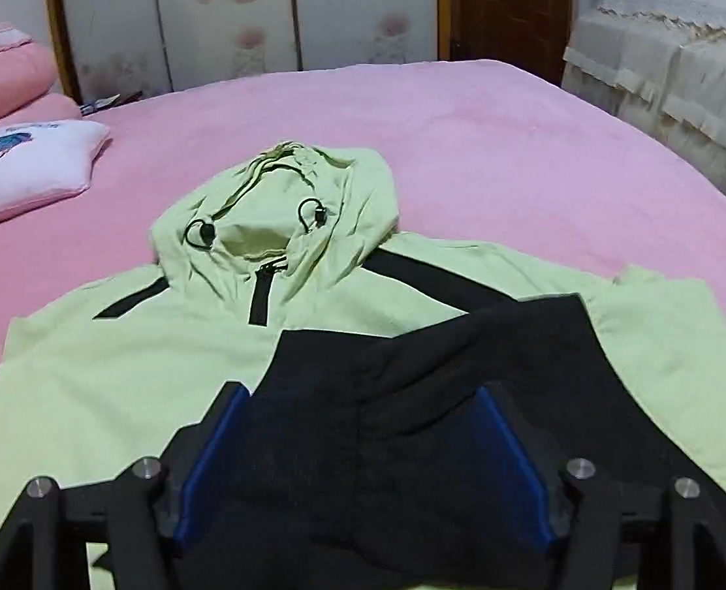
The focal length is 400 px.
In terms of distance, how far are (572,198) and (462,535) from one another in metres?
0.420

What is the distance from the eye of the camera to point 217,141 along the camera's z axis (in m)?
0.685

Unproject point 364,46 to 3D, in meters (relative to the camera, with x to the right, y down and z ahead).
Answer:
(0.009, -1.179, 1.638)

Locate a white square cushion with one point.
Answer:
(21, 172)

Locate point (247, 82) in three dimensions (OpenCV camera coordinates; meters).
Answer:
(-0.365, -0.669, 1.102)

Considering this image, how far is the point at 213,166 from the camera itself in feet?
1.935

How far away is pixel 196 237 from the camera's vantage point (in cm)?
35.7

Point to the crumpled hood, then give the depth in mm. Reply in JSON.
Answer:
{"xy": [283, 198], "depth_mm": 416}

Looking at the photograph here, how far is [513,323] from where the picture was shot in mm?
259

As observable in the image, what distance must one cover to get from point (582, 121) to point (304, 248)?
25.89 inches

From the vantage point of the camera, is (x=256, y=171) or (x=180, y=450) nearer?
(x=180, y=450)

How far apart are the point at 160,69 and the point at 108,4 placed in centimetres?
49.7

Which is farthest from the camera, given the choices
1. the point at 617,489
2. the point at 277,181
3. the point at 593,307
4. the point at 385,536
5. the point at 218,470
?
the point at 277,181

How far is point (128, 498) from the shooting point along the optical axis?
0.062m

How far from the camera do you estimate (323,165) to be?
0.471 metres

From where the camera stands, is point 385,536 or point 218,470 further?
point 385,536

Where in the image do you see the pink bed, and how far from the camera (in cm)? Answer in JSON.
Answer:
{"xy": [524, 146], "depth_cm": 56.9}

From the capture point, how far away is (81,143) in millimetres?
652

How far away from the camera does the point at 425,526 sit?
0.172m

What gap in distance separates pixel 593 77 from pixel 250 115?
1.453m

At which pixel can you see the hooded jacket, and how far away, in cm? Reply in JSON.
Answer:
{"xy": [113, 374], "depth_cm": 25.5}
